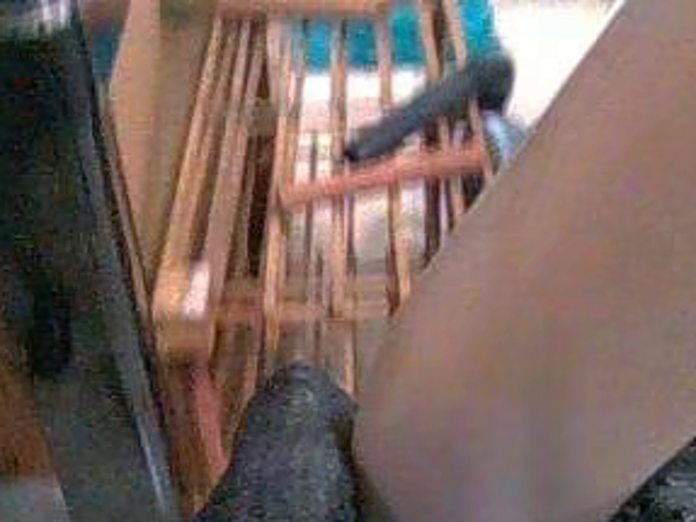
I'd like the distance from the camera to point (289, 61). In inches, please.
37.4 in
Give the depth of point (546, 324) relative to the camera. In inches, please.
2.6 in
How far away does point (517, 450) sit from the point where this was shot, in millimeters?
69 mm
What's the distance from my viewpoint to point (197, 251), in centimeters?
70.4 cm
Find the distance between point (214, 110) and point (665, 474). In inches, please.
31.1 in
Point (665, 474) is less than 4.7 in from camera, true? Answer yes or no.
Yes
